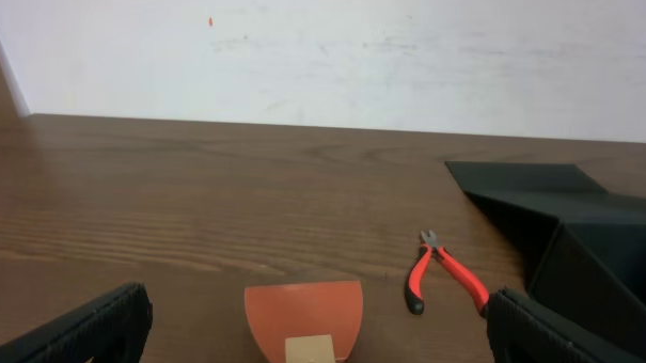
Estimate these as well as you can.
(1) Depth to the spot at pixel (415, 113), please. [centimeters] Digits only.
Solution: 58.6
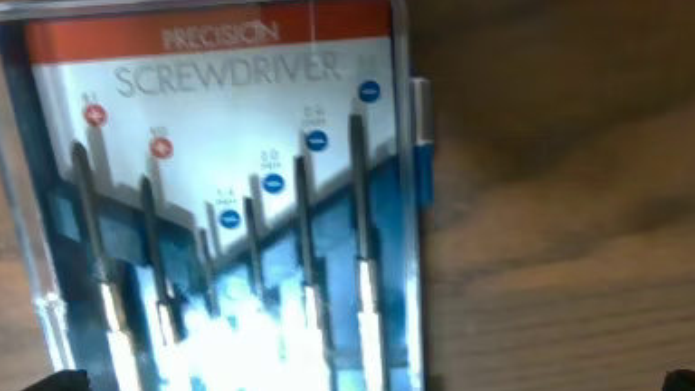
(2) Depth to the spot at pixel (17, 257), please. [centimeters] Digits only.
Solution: 12.3
